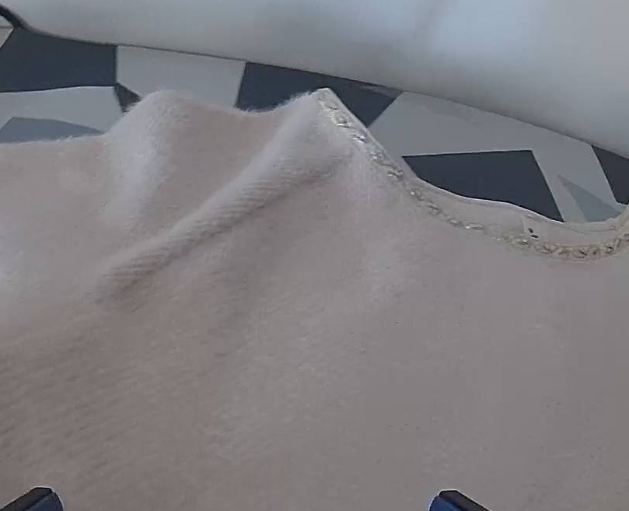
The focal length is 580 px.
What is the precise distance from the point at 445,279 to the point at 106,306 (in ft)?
0.488

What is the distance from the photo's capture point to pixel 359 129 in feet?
1.004

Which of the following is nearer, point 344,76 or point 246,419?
point 246,419

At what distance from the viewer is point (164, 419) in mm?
180

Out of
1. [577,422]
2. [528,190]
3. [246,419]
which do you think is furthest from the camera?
[528,190]

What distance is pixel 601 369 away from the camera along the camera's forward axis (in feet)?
0.798

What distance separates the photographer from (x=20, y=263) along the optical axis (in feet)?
0.727

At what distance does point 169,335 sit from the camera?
0.678 ft

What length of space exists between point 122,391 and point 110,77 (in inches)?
9.71

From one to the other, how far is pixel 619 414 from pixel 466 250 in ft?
0.351

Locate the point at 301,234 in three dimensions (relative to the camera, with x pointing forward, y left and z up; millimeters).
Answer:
(263, 6, 10)

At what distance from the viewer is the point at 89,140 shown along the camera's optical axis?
0.278m

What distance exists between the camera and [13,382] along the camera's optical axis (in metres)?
0.163

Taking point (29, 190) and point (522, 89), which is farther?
point (522, 89)

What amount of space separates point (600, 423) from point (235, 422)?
6.10 inches

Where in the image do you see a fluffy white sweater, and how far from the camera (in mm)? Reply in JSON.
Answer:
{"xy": [242, 324], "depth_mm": 220}

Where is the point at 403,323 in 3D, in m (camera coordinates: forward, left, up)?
(0.237, -0.037, -0.028)

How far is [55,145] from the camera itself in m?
0.272
